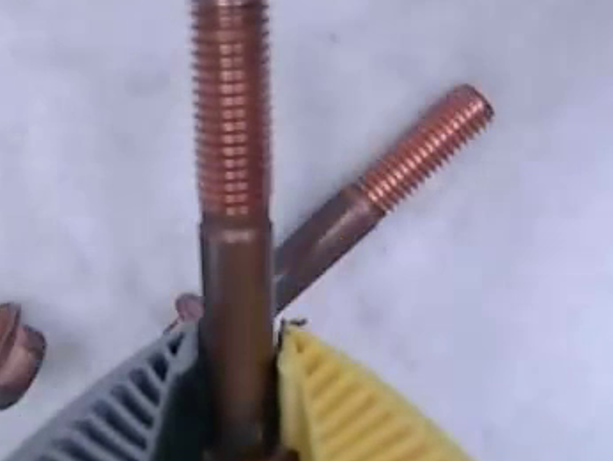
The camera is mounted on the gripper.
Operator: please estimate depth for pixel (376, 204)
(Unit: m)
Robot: roughly 0.156 m
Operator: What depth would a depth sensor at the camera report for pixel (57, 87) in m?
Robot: roughly 0.130 m
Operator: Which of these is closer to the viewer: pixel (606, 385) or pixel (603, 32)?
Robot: pixel (603, 32)
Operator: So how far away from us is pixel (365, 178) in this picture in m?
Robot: roughly 0.154 m
